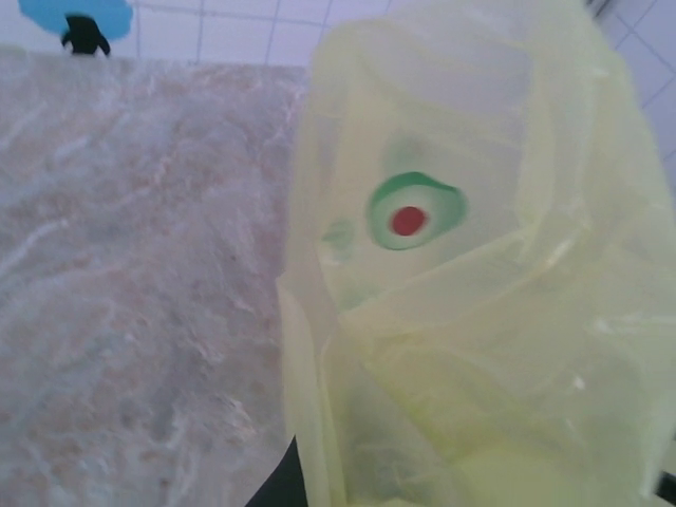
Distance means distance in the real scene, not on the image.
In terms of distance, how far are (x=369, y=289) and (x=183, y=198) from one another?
204 mm

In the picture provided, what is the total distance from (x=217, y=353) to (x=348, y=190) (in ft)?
0.451

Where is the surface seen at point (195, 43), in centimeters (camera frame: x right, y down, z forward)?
(-15.2, -22.8, 44.3)

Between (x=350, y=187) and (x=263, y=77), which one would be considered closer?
(x=350, y=187)

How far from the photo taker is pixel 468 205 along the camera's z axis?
8.90 inches

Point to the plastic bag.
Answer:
[496,317]

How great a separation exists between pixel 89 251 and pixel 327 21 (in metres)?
0.367

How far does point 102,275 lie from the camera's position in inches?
10.84

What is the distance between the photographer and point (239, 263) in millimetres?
311

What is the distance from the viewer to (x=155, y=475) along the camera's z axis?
0.222 metres

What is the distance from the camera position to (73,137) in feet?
1.088

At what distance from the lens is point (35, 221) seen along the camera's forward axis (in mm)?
283

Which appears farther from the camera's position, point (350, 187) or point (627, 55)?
point (627, 55)

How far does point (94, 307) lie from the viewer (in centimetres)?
26.2

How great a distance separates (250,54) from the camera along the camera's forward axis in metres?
0.476

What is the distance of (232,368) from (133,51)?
357 mm

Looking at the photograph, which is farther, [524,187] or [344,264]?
[524,187]

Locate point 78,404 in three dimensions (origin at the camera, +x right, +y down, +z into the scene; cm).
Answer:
(-14.5, 8.3, 23.0)
